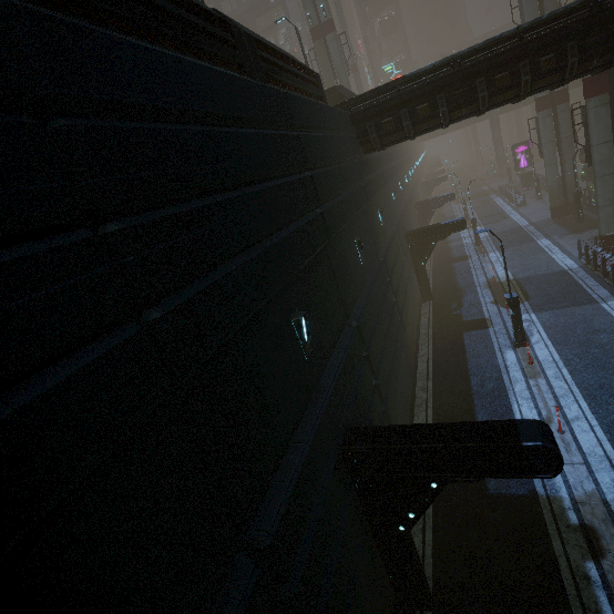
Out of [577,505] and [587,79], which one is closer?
[577,505]

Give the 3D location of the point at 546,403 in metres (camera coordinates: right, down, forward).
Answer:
(8.50, 3.38, 12.66)

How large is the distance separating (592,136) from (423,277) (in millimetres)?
12027

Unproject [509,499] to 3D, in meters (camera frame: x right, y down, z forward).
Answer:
(5.66, 5.32, 10.15)

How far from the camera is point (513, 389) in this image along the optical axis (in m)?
13.9

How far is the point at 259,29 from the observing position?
4910 centimetres

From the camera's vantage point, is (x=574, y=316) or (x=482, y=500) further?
(x=574, y=316)

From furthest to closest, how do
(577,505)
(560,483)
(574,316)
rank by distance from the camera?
1. (574,316)
2. (560,483)
3. (577,505)

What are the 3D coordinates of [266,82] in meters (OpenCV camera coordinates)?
(-0.93, -5.29, 8.05)

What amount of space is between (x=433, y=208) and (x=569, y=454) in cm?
2595

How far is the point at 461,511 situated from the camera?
10.3 m

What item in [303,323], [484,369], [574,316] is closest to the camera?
[303,323]

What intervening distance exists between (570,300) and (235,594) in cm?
2042

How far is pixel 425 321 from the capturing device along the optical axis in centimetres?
2133

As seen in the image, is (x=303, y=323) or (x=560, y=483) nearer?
(x=303, y=323)

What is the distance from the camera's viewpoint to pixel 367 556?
7318 mm

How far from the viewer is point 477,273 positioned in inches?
1003

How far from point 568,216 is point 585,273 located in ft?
43.9

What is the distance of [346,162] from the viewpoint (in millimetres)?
12174

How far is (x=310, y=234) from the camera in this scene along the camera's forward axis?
25.2 feet

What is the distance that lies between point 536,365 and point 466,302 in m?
7.80

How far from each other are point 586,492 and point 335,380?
310 inches

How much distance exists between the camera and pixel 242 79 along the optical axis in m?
6.05
